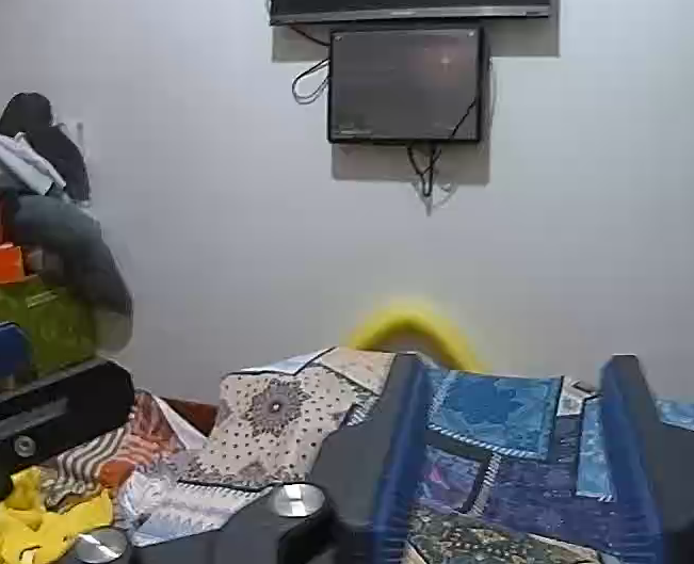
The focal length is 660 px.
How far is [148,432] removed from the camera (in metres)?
1.23

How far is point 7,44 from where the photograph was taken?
200.4 cm

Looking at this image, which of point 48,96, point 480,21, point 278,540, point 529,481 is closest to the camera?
point 278,540

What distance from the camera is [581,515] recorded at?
0.78 m

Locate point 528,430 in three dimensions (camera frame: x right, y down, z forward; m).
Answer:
(0.268, 0.230, 0.963)

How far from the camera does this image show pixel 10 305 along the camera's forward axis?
5.391ft

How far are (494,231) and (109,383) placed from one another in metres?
1.52

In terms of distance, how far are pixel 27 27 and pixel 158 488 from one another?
176.9 centimetres

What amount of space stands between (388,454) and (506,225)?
5.128 ft

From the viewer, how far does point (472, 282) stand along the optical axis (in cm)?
165.9

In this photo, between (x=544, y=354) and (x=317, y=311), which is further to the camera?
(x=317, y=311)

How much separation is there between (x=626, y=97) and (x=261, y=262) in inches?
41.70

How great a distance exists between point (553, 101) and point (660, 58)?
0.29 meters

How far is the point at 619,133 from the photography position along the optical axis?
146.5cm

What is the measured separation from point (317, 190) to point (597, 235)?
0.73m

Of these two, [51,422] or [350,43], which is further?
[350,43]

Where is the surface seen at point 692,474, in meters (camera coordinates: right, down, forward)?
(0.047, 0.029, 0.082)

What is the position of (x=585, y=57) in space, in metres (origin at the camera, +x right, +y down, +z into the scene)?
(0.565, -0.545, 1.452)

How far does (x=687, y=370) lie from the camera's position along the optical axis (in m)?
1.53

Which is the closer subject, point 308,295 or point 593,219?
point 593,219

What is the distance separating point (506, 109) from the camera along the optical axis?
154.1cm

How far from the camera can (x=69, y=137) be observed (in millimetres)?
1936

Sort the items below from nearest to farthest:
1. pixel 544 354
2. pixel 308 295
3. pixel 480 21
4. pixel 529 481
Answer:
pixel 529 481 < pixel 480 21 < pixel 544 354 < pixel 308 295
